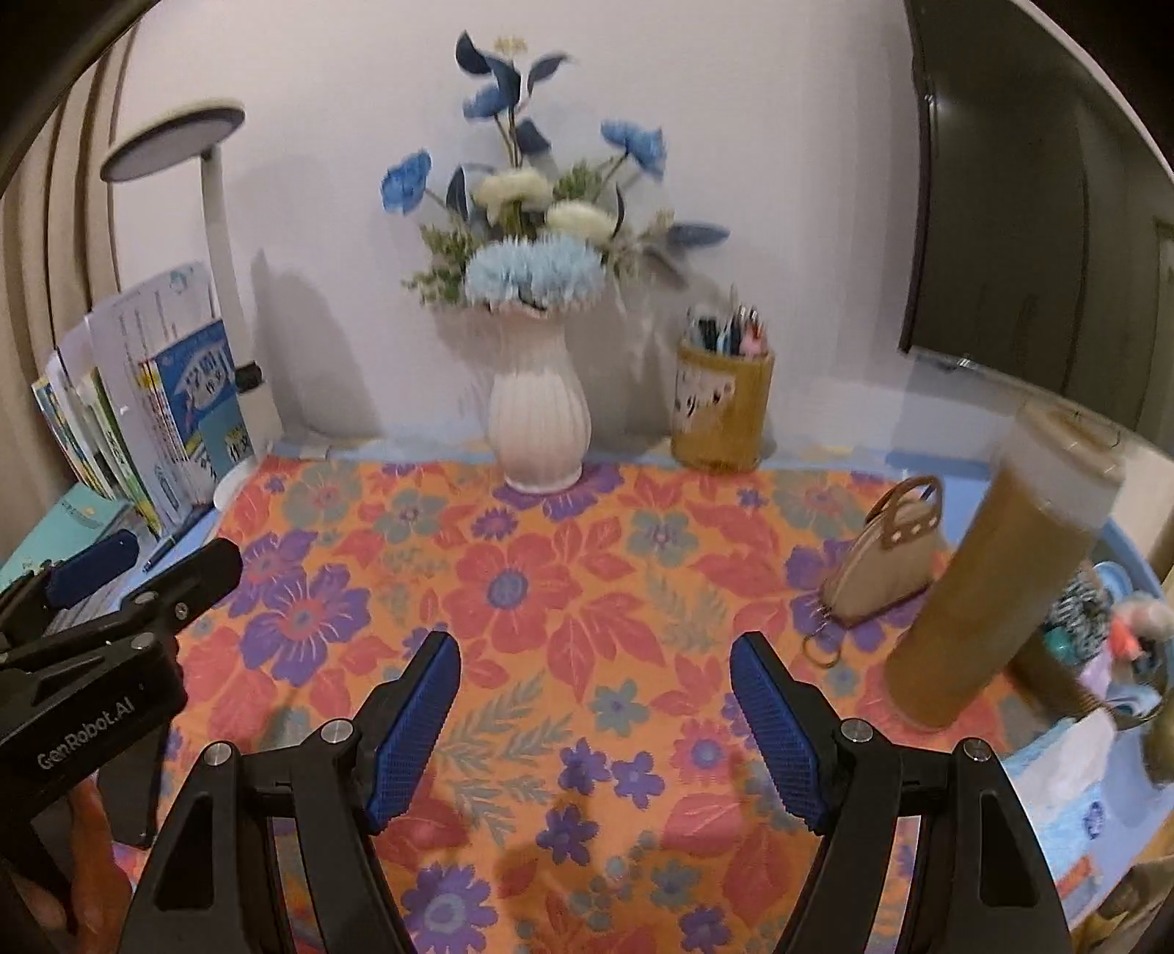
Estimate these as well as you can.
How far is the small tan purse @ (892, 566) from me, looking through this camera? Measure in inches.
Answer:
The depth is 10.0in.
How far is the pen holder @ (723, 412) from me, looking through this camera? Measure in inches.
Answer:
The depth is 15.2in.
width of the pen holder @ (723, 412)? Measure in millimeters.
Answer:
About 86mm across.
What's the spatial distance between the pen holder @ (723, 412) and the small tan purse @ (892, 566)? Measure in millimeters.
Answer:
200mm
